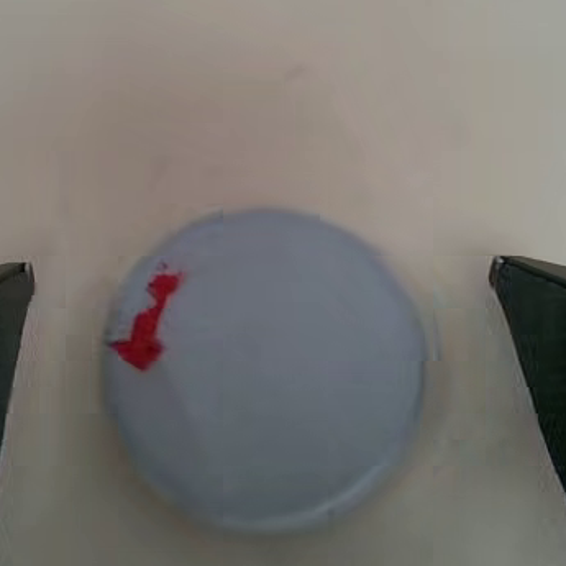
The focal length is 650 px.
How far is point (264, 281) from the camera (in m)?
0.099
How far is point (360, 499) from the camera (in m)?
0.089
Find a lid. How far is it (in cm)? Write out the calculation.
Position in the image: (266, 365)
Endpoints: (102, 369), (424, 369)
Apparent size = 424 − 102 = 322 px
Actual size ≈ 4.7 cm
Distance from the camera = focal length × actual size / apparent size = 650 × 4.7 / 322 = 9.5 cm
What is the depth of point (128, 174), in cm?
12.5
